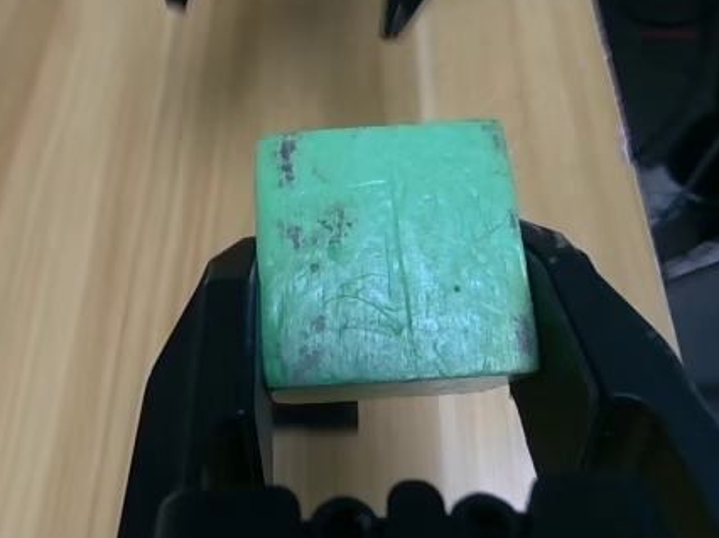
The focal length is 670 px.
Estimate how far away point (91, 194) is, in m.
0.34
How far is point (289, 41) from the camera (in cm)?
36.7
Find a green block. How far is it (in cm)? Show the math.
Location: (394, 267)
Edges: (258, 270), (522, 252)
Span in the image = √((522 − 258)² + (270 − 252)²) = 265 px
Actual span ≈ 4.1 cm
Distance from the camera = focal length × actual span / span in the image = 670 × 4.1 / 265 = 10.4 cm
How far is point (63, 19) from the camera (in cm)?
40.2
